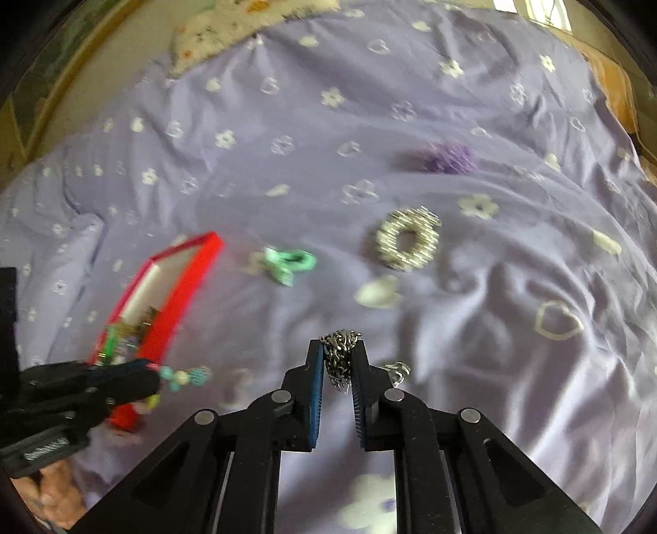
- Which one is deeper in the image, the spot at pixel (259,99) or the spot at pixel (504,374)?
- the spot at pixel (259,99)
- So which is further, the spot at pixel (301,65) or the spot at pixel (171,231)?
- the spot at pixel (171,231)
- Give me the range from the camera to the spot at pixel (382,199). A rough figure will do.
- roughly 11 inches
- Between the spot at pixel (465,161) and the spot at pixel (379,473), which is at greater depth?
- the spot at pixel (465,161)
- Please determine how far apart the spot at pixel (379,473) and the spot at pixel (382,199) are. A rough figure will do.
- roughly 11 inches
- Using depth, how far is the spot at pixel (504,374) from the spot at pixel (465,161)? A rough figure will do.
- roughly 10 inches
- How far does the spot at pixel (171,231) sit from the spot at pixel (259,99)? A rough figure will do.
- roughly 14 inches
